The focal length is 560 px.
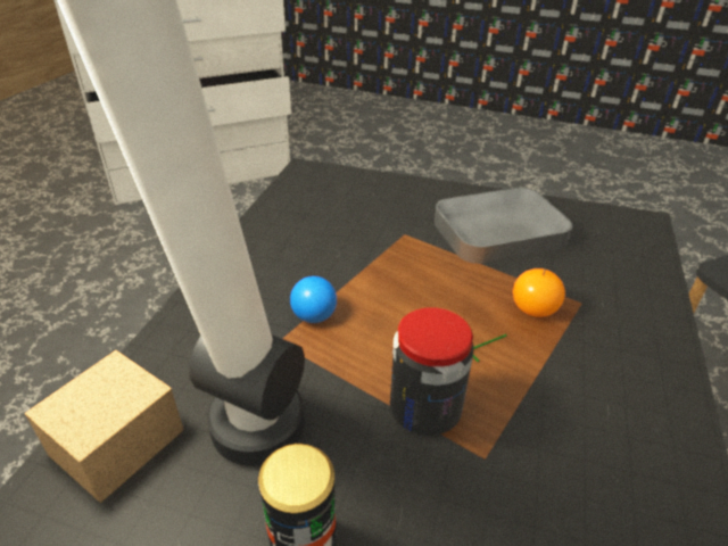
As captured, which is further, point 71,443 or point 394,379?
point 394,379

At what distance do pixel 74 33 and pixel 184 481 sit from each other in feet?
1.542

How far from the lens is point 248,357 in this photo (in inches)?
21.40

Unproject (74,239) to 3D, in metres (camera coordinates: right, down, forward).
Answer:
(-1.149, -0.133, 2.184)

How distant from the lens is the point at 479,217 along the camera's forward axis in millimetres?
1040

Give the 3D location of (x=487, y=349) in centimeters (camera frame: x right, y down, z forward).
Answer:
(17.0, 10.6, 77.7)

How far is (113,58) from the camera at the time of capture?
32.2cm

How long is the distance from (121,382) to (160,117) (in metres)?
0.375

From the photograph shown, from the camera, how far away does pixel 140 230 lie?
224.1 cm

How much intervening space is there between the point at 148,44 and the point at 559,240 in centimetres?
78.4

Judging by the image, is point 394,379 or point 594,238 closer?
point 394,379

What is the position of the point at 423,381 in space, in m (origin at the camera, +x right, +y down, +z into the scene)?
(0.064, 0.117, 0.603)

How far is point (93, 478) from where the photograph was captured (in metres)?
0.565

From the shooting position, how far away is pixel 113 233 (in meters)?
2.219

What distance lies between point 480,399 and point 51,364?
4.770ft

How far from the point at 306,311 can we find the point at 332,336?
54mm

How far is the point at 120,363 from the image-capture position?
25.30 inches

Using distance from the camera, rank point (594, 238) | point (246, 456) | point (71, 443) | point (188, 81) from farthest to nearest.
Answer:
point (594, 238) → point (246, 456) → point (71, 443) → point (188, 81)

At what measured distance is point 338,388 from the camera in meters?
0.718

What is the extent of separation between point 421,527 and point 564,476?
0.174 meters

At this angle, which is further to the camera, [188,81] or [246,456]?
[246,456]

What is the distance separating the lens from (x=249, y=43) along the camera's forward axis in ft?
7.284

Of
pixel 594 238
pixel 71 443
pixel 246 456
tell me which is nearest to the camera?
pixel 71 443
